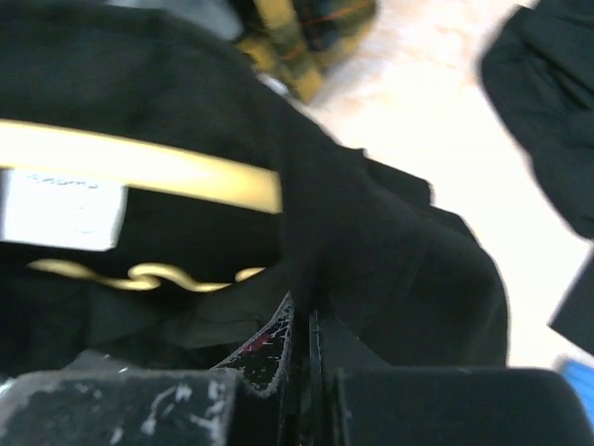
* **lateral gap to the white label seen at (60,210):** 2.8 inches to the left
